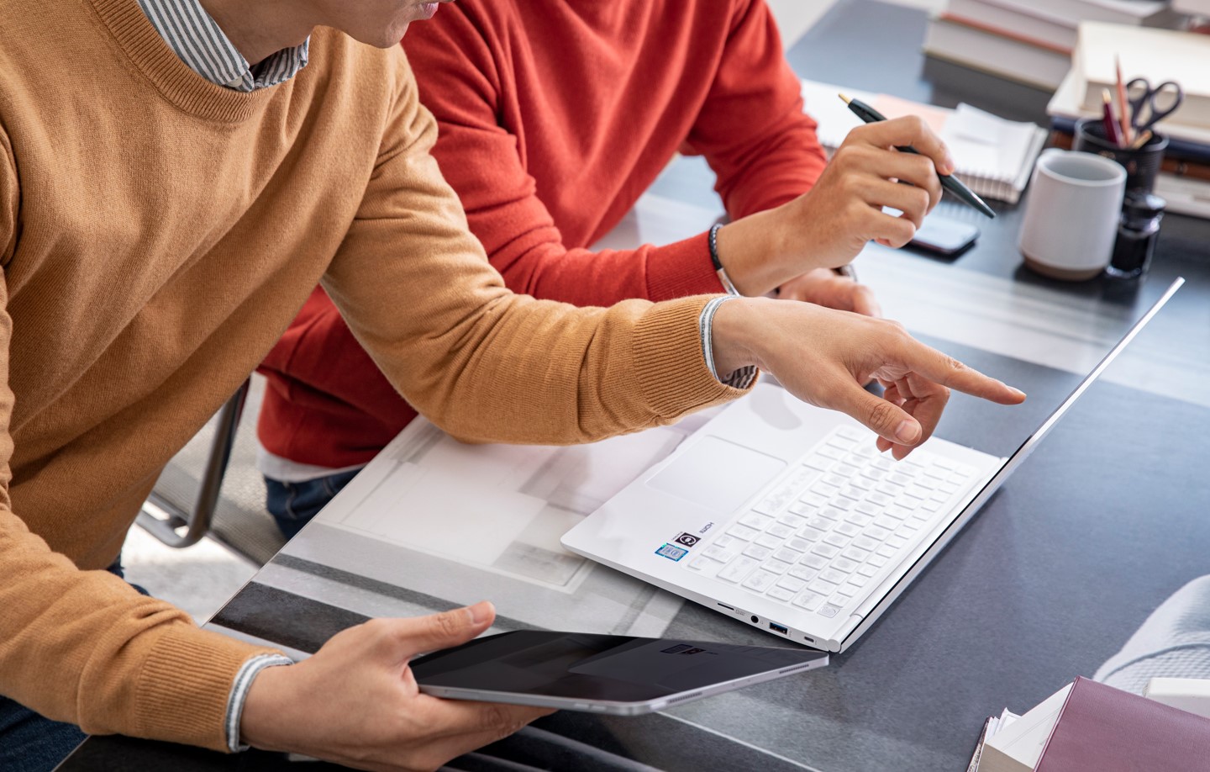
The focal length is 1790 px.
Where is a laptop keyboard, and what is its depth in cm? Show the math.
Location: (833, 523)
Endpoints: (689, 568), (967, 465)
Apparent size = √((967 - 689)² + (568 - 465)²) = 296 px
True size ≈ 16.7 cm
Distance from the camera = focal length · true size / apparent size = 1790 · 16.7 / 296 = 101.0 cm
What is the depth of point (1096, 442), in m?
1.12
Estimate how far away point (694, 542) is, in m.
0.99
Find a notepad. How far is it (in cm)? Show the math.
Location: (960, 129)
Endpoints: (802, 97), (1033, 162)
Apparent size = √((1033 - 802)² + (162 - 97)²) = 240 px
True size ≈ 20.1 cm
Distance from the camera = focal length · true size / apparent size = 1790 · 20.1 / 240 = 149.9 cm
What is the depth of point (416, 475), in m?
1.06
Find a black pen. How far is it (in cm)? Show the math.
Location: (945, 178)
Endpoints: (840, 94), (993, 217)
Apparent size = √((993 - 840)² + (217 - 94)²) = 196 px
True size ≈ 12.8 cm
Distance from the camera = focal length · true size / apparent size = 1790 · 12.8 / 196 = 116.9 cm
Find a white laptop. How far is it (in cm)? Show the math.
Location: (800, 515)
Endpoints: (563, 545), (1173, 293)
Apparent size = √((1173 - 563)² + (545 - 293)²) = 660 px
True size ≈ 37.3 cm
Distance from the camera = focal length · true size / apparent size = 1790 · 37.3 / 660 = 101.2 cm
